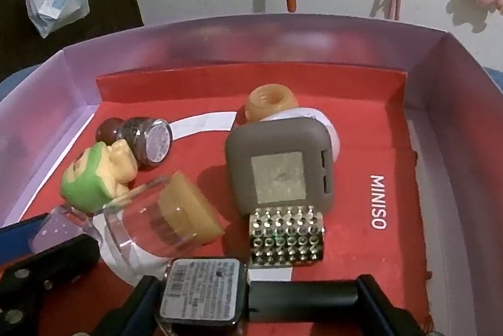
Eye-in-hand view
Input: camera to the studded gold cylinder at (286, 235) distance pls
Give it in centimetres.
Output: It's roughly 12.0 cm from the lens.
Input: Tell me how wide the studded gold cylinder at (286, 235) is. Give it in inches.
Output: Close to 1.2 in.
